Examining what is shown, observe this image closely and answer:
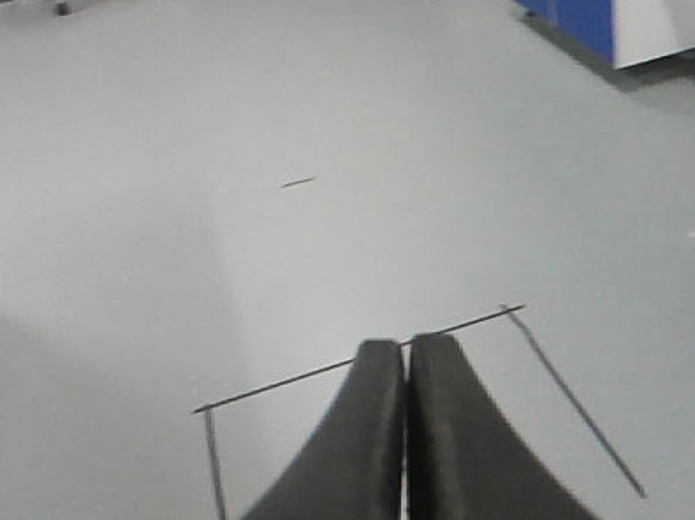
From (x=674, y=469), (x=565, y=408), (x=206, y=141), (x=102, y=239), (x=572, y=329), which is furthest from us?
(x=206, y=141)

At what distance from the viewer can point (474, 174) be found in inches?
83.13

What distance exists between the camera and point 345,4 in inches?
132.30

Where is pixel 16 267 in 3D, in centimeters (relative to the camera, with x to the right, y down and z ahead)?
(-77.6, 1.4, 211.1)

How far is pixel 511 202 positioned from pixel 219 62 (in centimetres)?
147.6

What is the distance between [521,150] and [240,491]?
1159 mm

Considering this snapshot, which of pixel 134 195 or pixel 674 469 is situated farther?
pixel 134 195

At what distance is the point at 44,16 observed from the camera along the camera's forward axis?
151.59 inches

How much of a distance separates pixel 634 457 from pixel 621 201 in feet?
2.409

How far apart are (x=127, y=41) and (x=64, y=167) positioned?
104.6 centimetres

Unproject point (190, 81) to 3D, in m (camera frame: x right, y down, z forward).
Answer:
(-0.531, -0.607, 2.930)

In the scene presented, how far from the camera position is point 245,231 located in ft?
6.802

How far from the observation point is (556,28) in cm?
279.8

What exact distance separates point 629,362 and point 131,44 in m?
2.488

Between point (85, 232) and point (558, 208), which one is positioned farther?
point (85, 232)

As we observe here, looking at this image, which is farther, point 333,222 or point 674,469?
point 333,222

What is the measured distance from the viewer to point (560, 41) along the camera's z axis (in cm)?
271.8

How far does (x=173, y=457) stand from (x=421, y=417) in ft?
4.871

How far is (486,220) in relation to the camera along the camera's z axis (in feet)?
6.337

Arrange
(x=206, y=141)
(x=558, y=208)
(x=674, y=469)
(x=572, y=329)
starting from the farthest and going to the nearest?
(x=206, y=141) → (x=558, y=208) → (x=572, y=329) → (x=674, y=469)

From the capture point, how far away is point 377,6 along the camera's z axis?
328.3 centimetres

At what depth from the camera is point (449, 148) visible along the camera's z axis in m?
2.246

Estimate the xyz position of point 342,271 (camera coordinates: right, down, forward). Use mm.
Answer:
(-11, 25, 1869)
